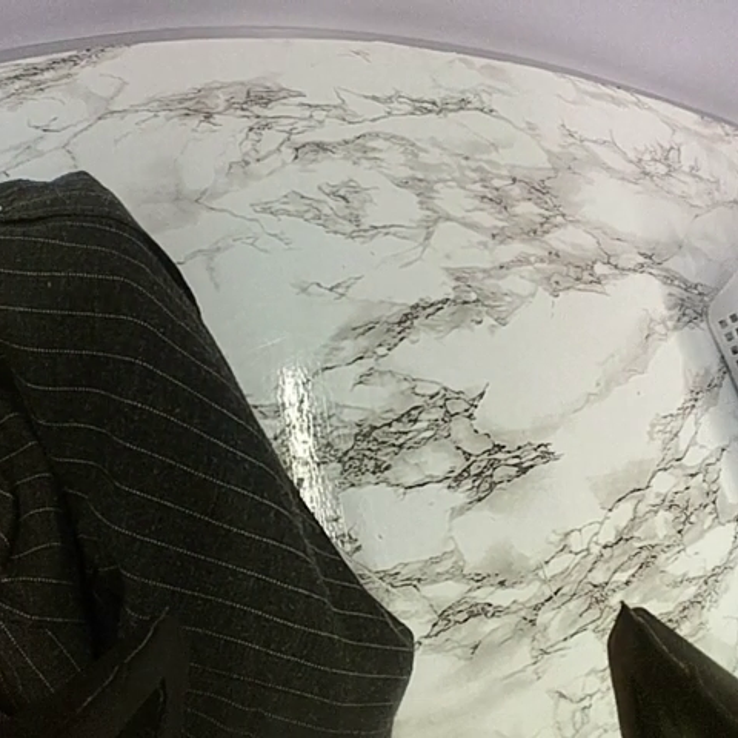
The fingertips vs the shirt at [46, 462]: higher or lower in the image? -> Lower.
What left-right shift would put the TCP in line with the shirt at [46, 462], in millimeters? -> 113 mm to the left.
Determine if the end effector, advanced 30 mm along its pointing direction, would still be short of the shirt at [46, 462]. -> Yes.
